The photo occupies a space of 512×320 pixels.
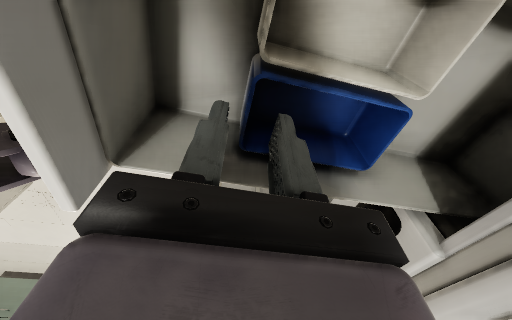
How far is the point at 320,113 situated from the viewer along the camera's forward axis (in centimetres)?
22.1

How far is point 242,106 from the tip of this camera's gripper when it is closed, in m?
0.063

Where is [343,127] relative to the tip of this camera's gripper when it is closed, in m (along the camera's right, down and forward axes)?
(0.104, -0.011, 0.082)

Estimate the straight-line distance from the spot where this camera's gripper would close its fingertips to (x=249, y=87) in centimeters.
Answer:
3.0

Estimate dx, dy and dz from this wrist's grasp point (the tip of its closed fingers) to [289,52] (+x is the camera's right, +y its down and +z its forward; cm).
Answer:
(3.1, -5.8, 1.0)

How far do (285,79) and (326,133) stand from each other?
115 mm

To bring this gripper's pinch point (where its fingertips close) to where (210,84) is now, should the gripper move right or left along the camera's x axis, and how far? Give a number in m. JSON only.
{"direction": "left", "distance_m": 0.041}

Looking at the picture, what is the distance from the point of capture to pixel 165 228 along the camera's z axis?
5.3 cm

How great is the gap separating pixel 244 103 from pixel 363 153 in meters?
0.129

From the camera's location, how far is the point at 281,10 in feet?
0.531

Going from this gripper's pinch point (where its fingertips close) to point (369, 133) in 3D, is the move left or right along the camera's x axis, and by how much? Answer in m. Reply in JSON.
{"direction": "right", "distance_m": 0.117}

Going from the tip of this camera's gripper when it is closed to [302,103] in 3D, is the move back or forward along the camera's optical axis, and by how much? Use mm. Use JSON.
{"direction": "forward", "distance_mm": 62}

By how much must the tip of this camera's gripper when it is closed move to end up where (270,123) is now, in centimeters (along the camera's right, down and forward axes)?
(2.0, -1.4, 7.2)

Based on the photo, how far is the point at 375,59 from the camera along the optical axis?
187 mm

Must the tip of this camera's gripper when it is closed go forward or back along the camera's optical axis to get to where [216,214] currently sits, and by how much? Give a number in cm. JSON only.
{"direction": "back", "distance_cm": 9.1}

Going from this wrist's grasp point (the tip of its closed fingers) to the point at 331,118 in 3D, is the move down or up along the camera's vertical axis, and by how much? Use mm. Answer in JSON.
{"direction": "up", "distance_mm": 20}

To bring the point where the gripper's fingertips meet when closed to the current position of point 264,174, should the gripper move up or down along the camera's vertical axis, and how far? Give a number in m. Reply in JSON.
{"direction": "down", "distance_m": 0.039}

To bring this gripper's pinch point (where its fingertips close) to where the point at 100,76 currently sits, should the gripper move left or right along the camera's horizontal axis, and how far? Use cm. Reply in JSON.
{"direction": "left", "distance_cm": 8.6}

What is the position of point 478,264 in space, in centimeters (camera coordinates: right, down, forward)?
(16.5, 7.8, 15.2)

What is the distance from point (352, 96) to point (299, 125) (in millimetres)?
84
